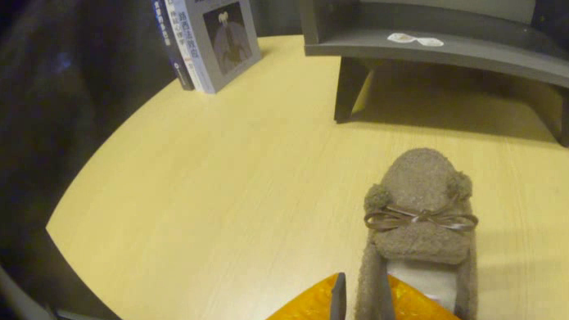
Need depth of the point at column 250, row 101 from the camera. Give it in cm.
44.4 cm
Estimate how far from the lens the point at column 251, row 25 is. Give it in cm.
50.6 cm
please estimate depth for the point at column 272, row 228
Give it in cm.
26.8 cm
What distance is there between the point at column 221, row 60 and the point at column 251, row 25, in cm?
11.7 cm
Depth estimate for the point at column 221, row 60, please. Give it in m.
0.483 m
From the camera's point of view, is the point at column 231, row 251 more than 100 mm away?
yep
